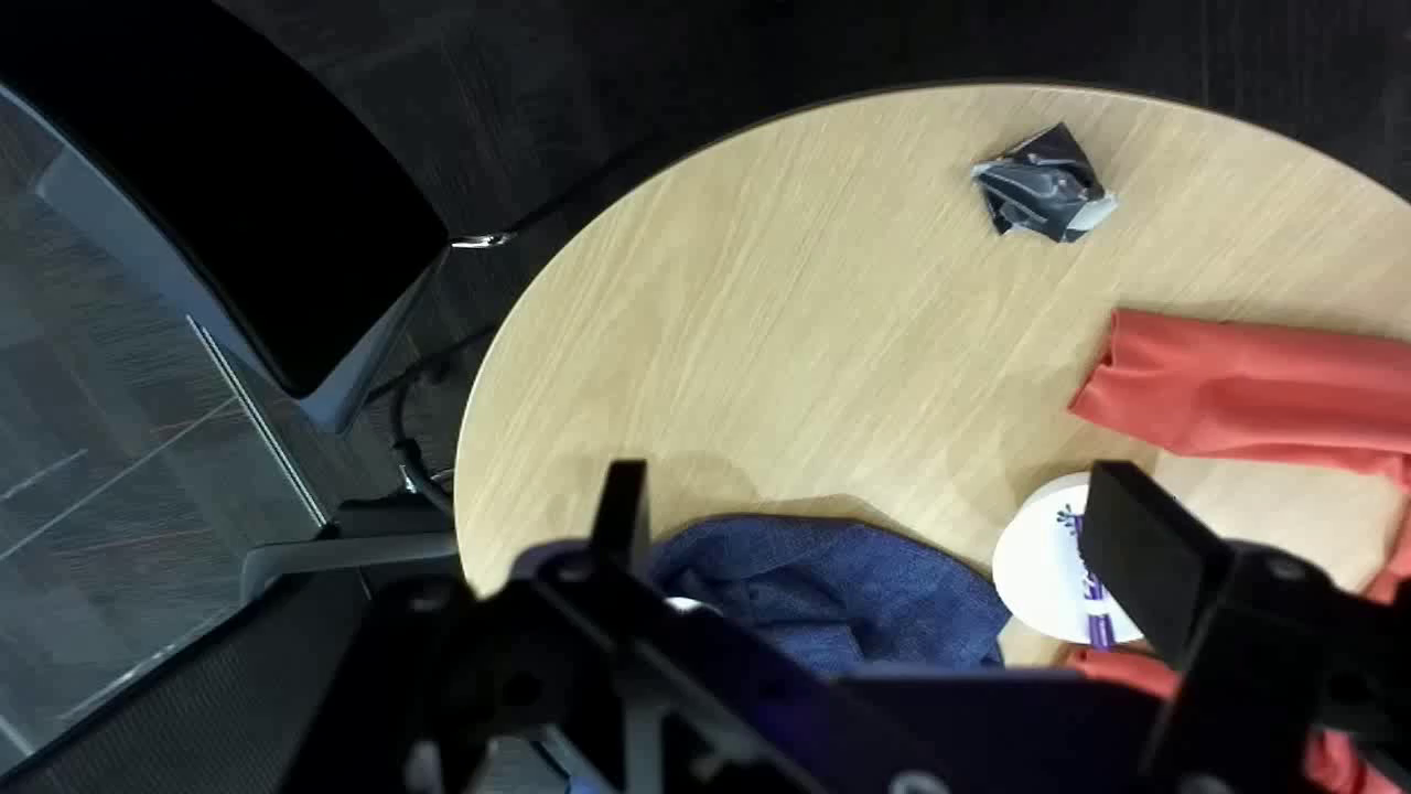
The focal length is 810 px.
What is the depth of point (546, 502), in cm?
72.8
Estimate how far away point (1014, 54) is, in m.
1.17
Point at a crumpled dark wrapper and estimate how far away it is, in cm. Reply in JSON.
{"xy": [1045, 184], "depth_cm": 49.2}
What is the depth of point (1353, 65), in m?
1.08
